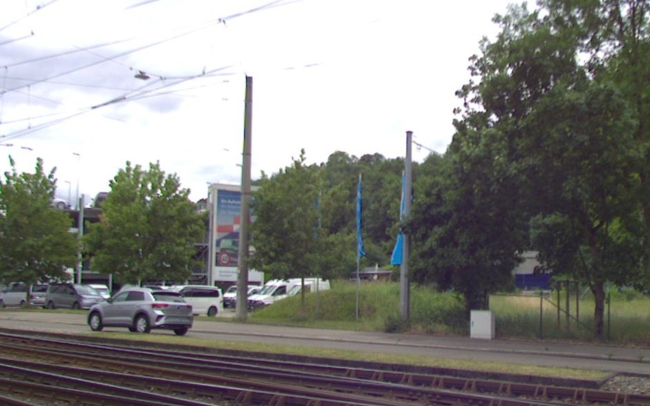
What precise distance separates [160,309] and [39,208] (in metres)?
25.9

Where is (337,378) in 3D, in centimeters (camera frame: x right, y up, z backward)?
(25, -320, -1266)

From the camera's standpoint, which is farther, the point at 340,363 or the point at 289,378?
the point at 340,363

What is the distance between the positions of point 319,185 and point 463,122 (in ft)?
30.5

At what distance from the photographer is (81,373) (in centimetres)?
1203

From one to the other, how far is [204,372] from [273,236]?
17.9 meters

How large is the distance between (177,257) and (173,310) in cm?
1556

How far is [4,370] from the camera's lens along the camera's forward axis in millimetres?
12493

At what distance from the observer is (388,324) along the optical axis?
1038 inches

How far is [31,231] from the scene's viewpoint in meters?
47.1

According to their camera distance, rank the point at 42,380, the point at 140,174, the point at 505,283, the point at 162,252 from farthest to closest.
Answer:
the point at 140,174, the point at 162,252, the point at 505,283, the point at 42,380

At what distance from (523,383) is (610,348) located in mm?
10383

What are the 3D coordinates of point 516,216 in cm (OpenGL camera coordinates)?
(642, -42, -2247)

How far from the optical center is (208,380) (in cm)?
1122

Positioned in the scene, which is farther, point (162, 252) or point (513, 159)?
point (162, 252)

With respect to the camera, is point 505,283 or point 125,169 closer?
point 505,283

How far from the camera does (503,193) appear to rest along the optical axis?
1931 centimetres

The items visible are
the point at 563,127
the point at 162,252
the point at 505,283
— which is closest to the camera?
the point at 563,127

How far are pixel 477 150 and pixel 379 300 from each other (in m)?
15.5

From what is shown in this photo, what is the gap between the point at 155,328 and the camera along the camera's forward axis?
22.6 metres

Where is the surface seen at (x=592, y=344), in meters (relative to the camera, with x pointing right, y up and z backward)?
(8.56, -4.37, -21.03)

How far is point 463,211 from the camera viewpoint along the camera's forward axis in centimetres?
2472

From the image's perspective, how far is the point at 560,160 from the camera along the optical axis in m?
22.6
